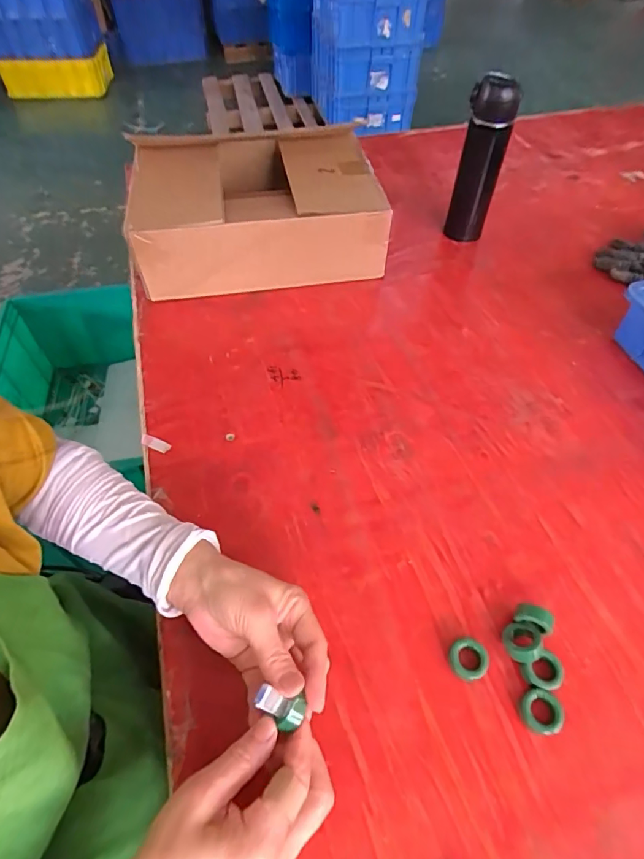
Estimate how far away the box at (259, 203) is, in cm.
71.3
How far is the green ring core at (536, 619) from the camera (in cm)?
40.8
